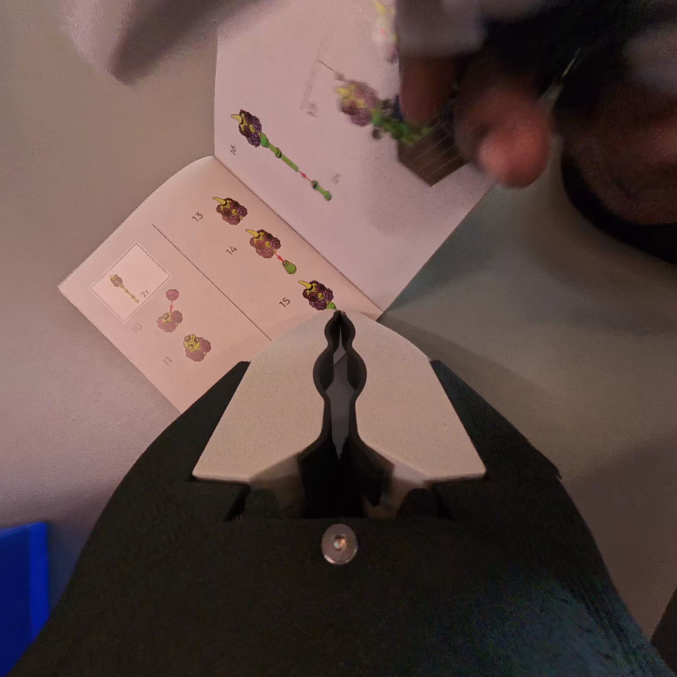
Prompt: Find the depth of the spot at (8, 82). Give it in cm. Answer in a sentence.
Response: In this image, the depth of the spot at (8, 82) is roughly 17.0 cm.

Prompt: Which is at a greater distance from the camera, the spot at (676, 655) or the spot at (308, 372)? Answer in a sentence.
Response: Of the spot at (676, 655) and the spot at (308, 372), the more distant from the viewpoint is the spot at (676, 655).

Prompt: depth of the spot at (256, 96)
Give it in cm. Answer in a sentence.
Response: The photo places the spot at (256, 96) at a depth of 11.4 cm.

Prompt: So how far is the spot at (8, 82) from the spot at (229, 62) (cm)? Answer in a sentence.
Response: The vector from the spot at (8, 82) to the spot at (229, 62) has a length of 16.1 cm.

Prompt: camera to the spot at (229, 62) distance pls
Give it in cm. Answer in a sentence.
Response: The photo places the spot at (229, 62) at a depth of 11.1 cm.

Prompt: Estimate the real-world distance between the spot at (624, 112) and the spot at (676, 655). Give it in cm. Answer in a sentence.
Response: As the crow flies, the spot at (624, 112) to the spot at (676, 655) is 21.0 cm.

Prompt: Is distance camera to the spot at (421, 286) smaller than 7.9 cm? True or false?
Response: false

